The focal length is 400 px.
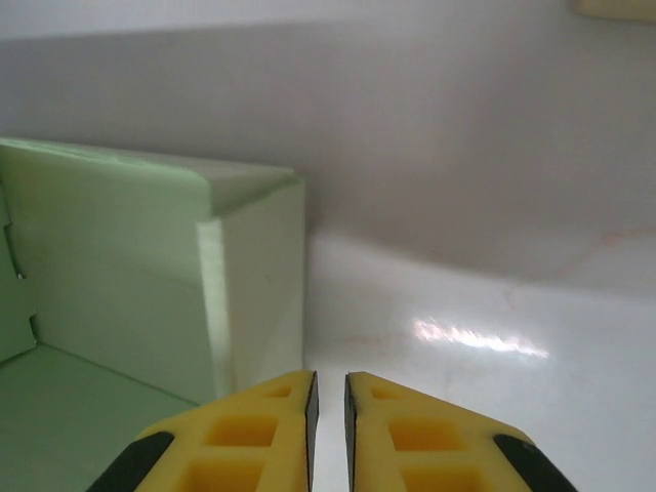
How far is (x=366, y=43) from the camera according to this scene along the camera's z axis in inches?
4.11

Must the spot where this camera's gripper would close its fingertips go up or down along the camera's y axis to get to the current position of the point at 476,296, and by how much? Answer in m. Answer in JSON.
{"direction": "up", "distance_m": 0.019}

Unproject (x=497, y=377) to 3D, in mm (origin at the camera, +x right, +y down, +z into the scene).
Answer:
(52, 40, 122)

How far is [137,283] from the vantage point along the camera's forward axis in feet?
0.516

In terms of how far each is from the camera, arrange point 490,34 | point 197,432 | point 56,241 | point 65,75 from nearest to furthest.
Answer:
point 197,432
point 490,34
point 65,75
point 56,241

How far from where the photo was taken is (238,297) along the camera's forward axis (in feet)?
0.314

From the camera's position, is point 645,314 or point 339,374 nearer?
point 645,314

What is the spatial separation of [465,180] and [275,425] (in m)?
0.077

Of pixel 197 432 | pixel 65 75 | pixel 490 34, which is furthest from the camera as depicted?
pixel 65 75

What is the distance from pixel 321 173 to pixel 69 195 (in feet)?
0.339

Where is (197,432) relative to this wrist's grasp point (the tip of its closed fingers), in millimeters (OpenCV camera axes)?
(-22, -4, -30)

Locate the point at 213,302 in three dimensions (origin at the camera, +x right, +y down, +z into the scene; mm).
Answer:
(-26, 13, 93)

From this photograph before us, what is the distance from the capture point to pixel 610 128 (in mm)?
92

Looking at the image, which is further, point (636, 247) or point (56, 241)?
point (56, 241)

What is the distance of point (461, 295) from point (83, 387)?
160mm

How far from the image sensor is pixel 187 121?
130mm

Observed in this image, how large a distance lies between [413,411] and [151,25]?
0.430ft

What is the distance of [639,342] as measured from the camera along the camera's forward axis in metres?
0.105

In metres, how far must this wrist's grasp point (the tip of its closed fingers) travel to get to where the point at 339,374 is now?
0.050

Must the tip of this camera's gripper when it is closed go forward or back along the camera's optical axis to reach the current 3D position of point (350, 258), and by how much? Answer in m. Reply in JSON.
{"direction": "forward", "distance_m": 0.032}

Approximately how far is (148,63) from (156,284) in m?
0.078

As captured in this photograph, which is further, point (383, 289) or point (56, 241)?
point (56, 241)

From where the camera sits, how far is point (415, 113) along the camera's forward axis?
0.106 meters

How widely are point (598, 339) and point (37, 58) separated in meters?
0.203

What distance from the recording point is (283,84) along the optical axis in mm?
115

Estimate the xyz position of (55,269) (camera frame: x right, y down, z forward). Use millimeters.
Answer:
(-117, 10, 172)

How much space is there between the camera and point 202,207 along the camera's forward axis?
134 millimetres
